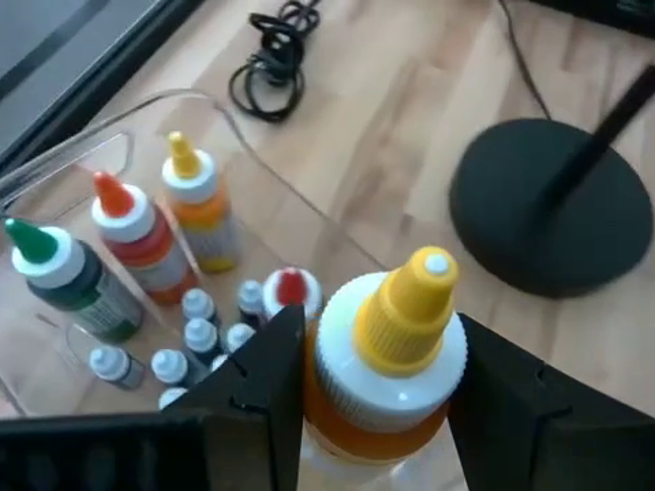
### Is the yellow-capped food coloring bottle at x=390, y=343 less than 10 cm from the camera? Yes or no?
Yes.

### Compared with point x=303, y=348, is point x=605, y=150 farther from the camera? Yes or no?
Yes.

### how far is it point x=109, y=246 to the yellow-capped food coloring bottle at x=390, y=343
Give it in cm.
Straight line: 20.4 cm.

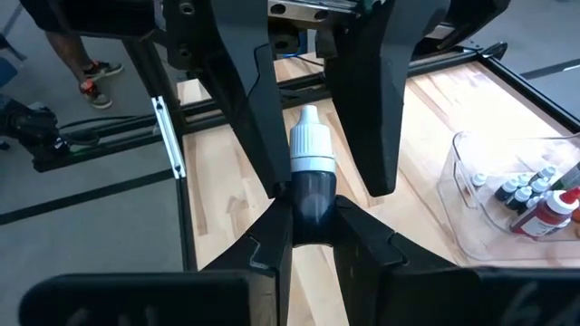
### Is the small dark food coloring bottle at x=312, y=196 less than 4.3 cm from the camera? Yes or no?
No.

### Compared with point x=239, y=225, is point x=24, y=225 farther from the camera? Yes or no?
Yes.

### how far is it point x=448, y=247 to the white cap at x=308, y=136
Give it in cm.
Straight line: 43.2 cm.

